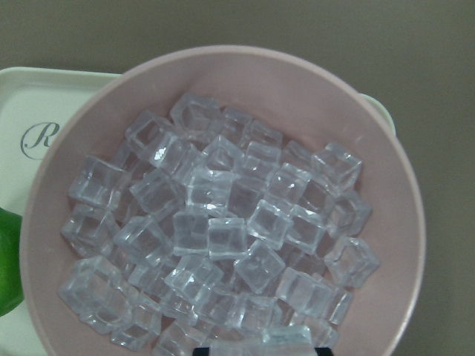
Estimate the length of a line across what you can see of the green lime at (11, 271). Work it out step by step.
Real size: about 6.2 cm
Opposite edges: (11, 213), (11, 309)
Size in pixels = 309 - 213 = 96 px
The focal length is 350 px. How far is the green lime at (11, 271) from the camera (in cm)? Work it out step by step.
Distance from the camera = focal length * real size / size in pixels = 350 * 6.2 / 96 = 22.6 cm
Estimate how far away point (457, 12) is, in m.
0.281
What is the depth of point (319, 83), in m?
0.175
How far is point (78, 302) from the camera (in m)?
0.194
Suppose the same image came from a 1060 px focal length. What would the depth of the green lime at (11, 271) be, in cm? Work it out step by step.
Distance from the camera = focal length * real size / size in pixels = 1060 * 6.2 / 96 = 68.5 cm
